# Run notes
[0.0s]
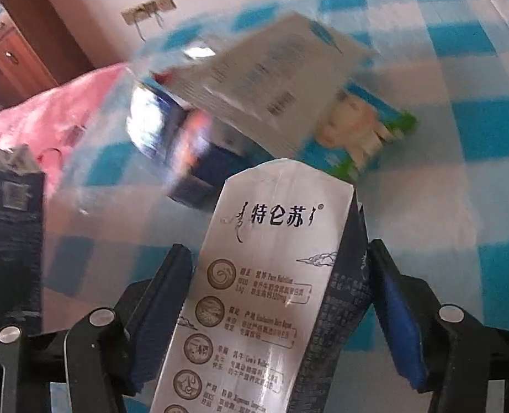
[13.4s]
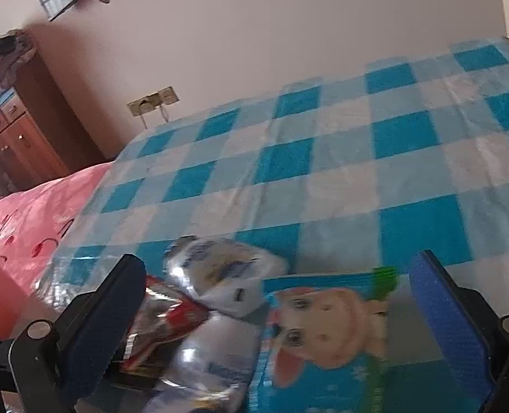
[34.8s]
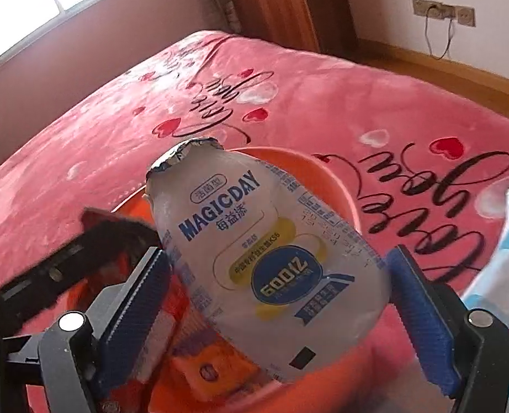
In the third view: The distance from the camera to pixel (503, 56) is 1.062 m.
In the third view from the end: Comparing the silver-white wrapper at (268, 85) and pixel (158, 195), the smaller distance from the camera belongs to the silver-white wrapper at (268, 85).
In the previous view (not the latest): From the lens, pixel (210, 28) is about 1.346 m away.
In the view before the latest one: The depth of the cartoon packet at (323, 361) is 0.143 m.
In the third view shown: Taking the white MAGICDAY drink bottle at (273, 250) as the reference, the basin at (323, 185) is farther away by 0.108 m.
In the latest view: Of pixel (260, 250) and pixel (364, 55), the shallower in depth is pixel (260, 250).
